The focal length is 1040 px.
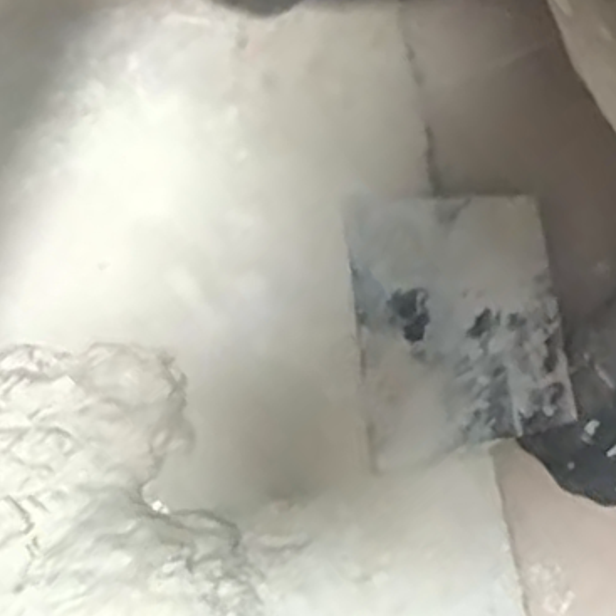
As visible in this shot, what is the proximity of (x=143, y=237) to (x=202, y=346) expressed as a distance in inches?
2.71

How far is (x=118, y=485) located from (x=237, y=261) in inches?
5.16

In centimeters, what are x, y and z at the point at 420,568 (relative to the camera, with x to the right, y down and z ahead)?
(5.1, 11.8, 46.3)

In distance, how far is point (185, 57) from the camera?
582 millimetres

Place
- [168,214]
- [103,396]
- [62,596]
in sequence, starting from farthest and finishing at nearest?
[168,214] → [103,396] → [62,596]

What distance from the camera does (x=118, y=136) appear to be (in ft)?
1.86

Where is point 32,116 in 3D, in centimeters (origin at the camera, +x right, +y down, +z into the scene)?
(-14.5, -10.1, 57.5)

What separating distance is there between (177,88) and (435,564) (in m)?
0.29

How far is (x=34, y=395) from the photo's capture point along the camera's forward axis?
48.9cm

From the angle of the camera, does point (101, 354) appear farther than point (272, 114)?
No

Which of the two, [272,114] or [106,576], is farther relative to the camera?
[272,114]

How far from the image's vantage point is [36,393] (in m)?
0.49

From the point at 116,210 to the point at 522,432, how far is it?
0.24 meters

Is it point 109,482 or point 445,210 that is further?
point 445,210

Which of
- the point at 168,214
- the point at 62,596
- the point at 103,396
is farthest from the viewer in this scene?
the point at 168,214

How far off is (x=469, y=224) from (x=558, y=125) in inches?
3.29

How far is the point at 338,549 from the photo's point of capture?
0.47 meters

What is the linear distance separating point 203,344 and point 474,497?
0.495ft

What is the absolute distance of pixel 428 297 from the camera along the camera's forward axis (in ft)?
1.68

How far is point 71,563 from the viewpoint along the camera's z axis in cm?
44.7

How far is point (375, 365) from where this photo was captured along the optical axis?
1.654 feet

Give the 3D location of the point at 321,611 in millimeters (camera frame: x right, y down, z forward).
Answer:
(6, 135, 457)

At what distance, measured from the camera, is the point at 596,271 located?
1.729ft
